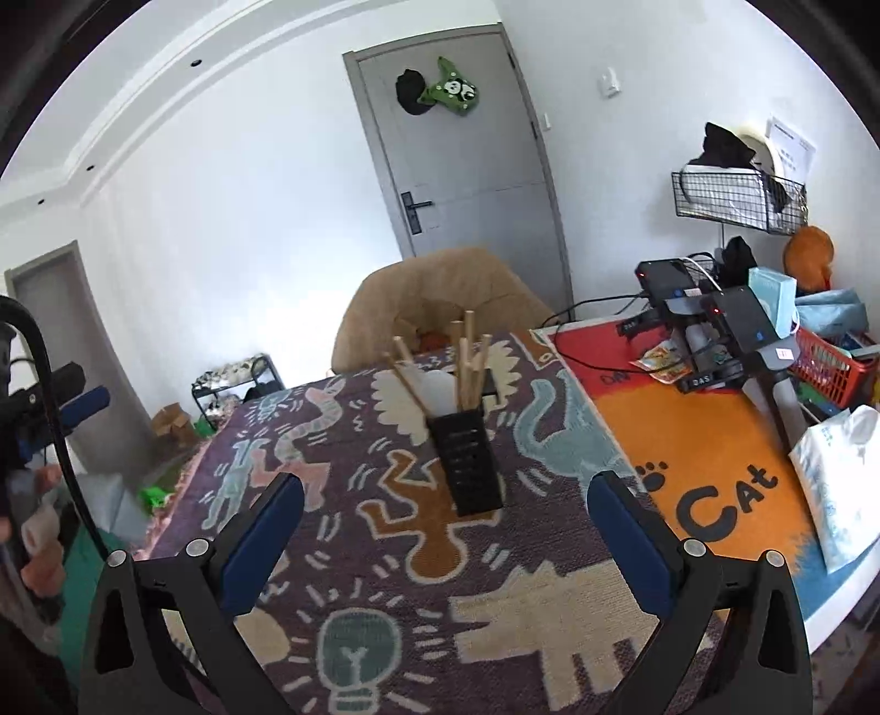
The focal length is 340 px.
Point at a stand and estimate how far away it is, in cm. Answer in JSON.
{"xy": [715, 324], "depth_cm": 28.8}
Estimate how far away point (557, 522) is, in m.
0.28
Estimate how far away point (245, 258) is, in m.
1.67
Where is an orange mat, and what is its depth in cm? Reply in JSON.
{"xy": [710, 457], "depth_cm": 27.9}
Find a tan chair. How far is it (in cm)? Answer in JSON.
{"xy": [440, 296], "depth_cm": 80.8}
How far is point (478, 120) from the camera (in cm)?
136.6
